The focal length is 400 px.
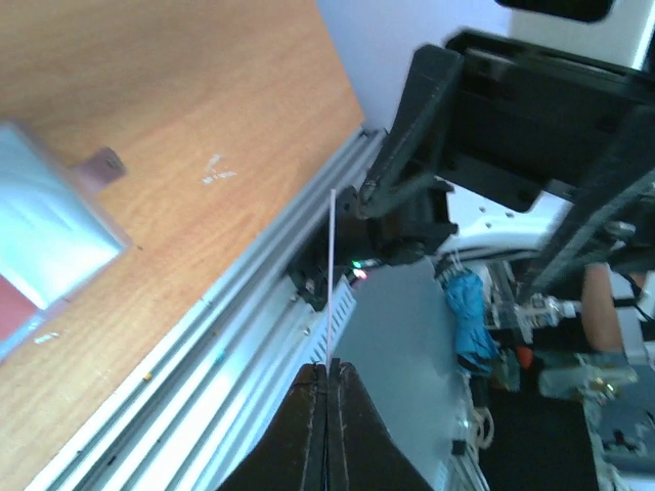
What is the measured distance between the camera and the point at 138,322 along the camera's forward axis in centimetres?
28.6

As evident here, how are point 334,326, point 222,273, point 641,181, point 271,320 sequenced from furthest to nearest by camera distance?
point 334,326, point 271,320, point 222,273, point 641,181

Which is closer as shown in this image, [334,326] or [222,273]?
[222,273]

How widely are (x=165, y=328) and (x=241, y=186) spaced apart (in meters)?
0.159

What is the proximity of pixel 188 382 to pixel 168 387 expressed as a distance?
0.017 metres

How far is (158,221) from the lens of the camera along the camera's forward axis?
314 mm

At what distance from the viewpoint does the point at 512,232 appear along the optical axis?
16.55 inches

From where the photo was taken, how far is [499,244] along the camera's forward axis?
0.433m

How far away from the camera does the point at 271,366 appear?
0.384 metres

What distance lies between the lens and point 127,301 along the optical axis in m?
0.282

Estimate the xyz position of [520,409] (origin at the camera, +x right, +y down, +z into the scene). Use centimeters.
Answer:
(66.5, 56.7, 134.6)

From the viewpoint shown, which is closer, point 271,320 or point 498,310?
point 271,320

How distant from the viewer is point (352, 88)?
2.154ft

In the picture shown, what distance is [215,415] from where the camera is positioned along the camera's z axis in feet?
1.063

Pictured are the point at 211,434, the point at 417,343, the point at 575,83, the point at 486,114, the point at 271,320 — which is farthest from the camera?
the point at 417,343

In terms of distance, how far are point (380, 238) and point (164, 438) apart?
0.278 meters

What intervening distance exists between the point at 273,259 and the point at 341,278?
0.121 m

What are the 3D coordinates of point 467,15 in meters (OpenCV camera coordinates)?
(0.208, -0.330, 0.577)

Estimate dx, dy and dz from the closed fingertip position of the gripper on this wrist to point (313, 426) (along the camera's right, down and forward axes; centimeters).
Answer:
(-0.2, -0.3, -2.7)

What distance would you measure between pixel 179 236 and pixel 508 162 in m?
0.251

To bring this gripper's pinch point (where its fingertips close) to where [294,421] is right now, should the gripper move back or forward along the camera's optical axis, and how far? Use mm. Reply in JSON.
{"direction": "back", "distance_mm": 30}

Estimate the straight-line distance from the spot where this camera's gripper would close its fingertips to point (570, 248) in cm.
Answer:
8.7

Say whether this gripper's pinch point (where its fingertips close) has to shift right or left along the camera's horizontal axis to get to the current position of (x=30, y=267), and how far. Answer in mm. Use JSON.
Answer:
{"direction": "left", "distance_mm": 168}

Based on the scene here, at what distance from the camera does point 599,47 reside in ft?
0.572

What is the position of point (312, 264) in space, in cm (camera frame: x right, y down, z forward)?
(-1.3, 2.5, 45.3)

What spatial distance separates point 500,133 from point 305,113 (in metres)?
0.377

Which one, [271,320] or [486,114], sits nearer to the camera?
[486,114]
